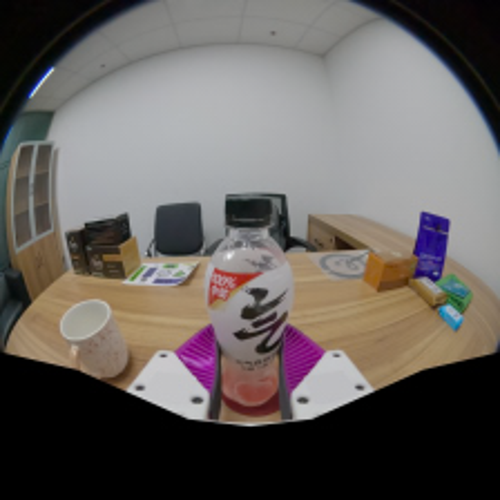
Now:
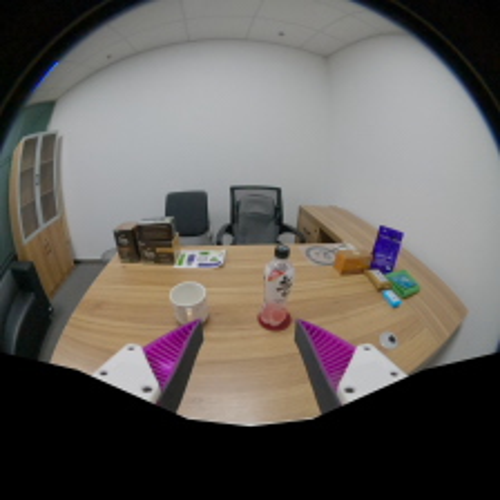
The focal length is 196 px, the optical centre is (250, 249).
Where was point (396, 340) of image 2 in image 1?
out of view
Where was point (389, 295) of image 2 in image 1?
[449, 313]
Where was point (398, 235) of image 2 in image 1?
[444, 223]
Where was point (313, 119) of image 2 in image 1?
[317, 119]
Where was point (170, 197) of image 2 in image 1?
[160, 210]
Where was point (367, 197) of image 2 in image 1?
[386, 197]
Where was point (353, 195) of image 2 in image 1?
[370, 198]
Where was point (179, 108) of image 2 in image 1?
[171, 114]
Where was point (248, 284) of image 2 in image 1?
hidden
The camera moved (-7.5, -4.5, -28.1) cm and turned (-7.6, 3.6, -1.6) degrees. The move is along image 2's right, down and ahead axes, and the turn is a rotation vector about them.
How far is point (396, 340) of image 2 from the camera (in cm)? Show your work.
In image 1: out of view, so can't triangulate
Estimated depth ≈ 38.1 cm
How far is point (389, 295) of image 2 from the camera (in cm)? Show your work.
In image 1: (449, 313)
Lens distortion: too large to triangulate
Estimated depth ≈ 53.4 cm
